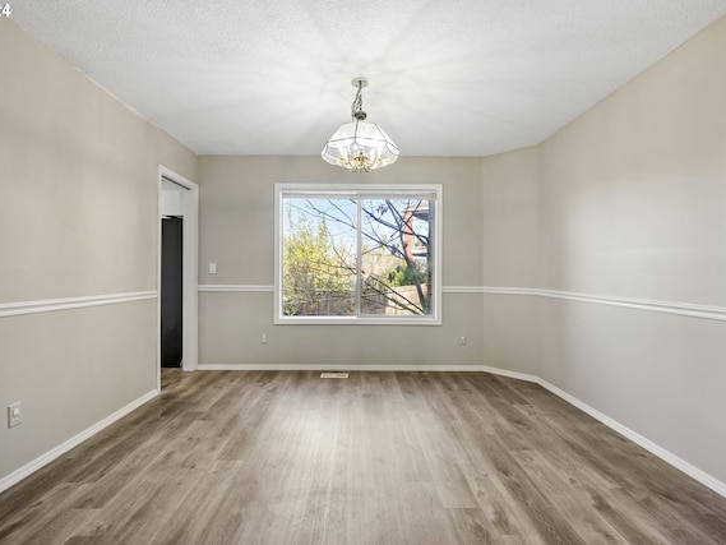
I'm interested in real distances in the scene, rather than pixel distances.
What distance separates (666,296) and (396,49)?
7.55 ft

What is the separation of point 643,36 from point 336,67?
185cm

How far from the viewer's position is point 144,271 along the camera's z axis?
3.77 m

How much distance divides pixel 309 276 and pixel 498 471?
3.23 m

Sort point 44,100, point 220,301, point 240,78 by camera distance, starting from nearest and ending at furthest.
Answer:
point 44,100 < point 240,78 < point 220,301

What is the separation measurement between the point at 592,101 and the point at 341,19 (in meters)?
2.24

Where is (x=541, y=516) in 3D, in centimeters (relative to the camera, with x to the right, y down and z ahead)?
(85, 115, 201)

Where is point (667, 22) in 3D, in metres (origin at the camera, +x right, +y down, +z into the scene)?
(1.67, -1.37, 2.33)

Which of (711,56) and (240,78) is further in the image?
(240,78)

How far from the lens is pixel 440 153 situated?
16.0 feet

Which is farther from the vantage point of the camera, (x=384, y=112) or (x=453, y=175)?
(x=453, y=175)

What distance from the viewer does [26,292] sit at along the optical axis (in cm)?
240

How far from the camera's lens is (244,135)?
14.0 feet

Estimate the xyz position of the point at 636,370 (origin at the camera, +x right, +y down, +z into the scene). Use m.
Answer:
(1.90, 0.68, 2.96)

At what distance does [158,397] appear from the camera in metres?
3.91

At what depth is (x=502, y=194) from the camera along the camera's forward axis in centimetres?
486

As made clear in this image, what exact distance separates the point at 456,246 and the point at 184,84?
3.27 meters

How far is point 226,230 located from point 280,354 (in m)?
1.59

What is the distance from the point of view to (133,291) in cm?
358

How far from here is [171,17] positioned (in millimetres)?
2298

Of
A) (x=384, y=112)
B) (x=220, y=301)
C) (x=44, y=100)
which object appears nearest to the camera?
(x=44, y=100)

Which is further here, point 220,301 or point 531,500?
point 220,301

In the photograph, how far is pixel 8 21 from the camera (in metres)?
2.26
